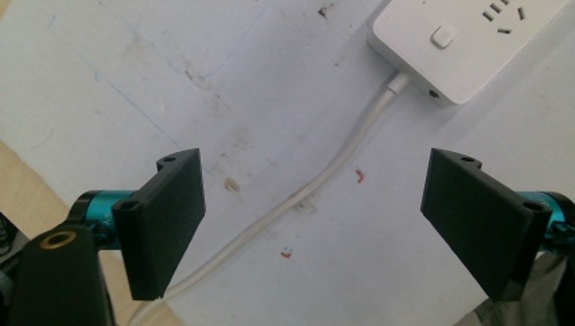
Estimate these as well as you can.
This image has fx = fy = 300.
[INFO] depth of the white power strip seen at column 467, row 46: 194mm.
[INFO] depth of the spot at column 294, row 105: 247mm.
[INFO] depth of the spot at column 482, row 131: 225mm.
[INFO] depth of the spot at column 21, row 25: 283mm.
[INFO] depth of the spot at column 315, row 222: 256mm.
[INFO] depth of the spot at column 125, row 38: 266mm.
